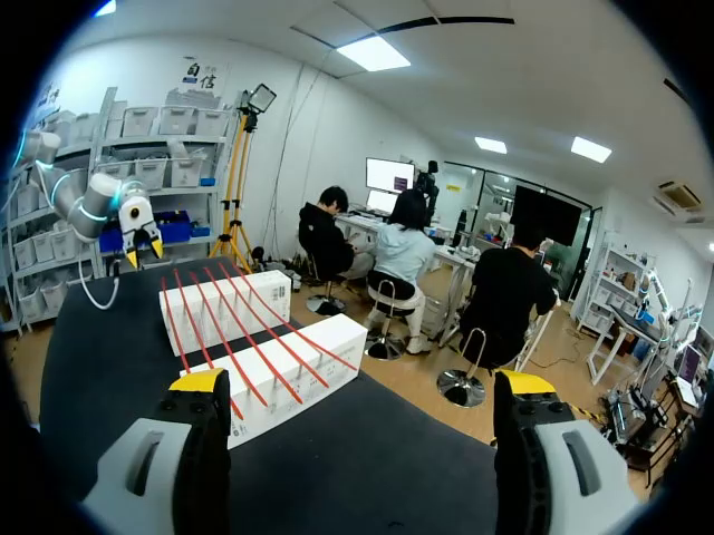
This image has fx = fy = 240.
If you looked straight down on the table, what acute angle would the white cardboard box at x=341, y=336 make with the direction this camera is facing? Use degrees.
around 40°
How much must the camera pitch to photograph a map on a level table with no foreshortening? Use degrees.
around 70°
